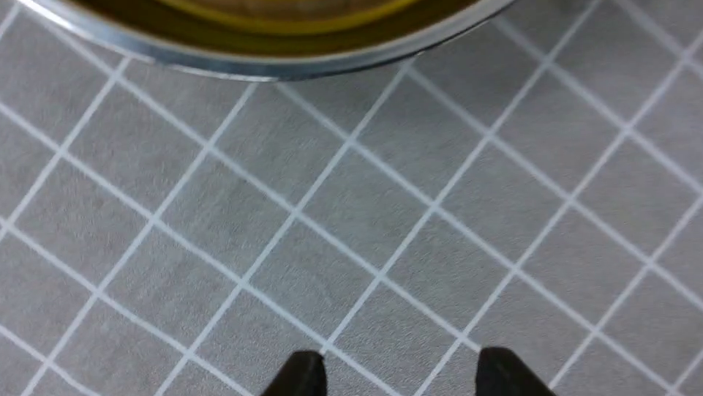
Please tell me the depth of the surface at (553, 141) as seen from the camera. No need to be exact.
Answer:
Approximately 11 in.
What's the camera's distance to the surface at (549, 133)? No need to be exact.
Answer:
Approximately 11 in.
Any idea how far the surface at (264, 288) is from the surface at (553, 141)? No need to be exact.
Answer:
Approximately 5 in.
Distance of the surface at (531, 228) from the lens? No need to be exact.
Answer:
Approximately 11 in.
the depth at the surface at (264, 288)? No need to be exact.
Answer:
Approximately 11 in.
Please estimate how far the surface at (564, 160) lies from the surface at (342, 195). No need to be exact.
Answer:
Approximately 4 in.
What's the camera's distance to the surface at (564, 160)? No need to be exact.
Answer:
Approximately 11 in.
